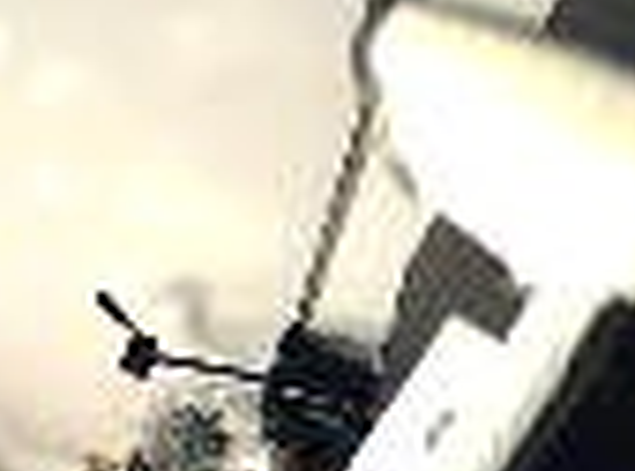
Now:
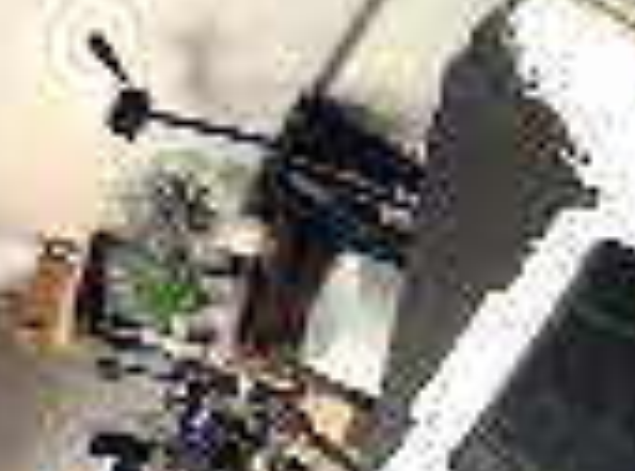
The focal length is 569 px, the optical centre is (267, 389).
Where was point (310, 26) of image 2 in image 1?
[279, 274]
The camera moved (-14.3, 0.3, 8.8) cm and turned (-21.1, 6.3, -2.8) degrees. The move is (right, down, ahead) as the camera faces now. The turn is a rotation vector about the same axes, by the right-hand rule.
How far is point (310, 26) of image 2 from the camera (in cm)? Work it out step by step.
In image 1: (279, 274)
Lens distortion: too large to triangulate
Depth by eye ≈ 86.7 cm
